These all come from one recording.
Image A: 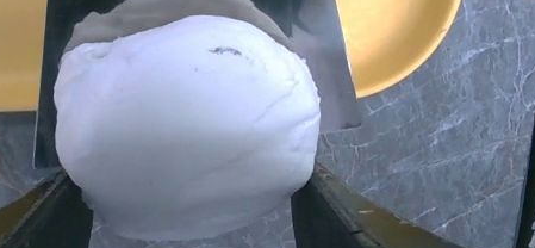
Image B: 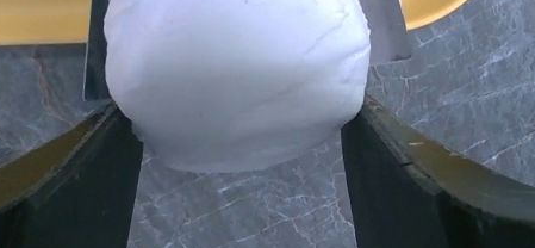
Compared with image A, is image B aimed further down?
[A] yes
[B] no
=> [A] yes
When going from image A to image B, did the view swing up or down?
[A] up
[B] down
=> [B] down
